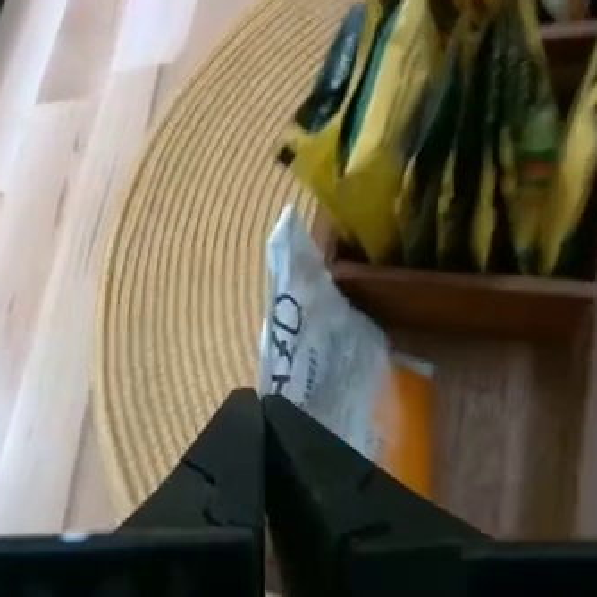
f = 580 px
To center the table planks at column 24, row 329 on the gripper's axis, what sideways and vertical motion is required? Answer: Left 0.099 m, down 0.042 m
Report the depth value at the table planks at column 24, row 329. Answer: 0.269 m
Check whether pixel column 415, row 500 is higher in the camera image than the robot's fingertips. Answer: No
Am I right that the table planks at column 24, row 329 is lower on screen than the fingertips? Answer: No
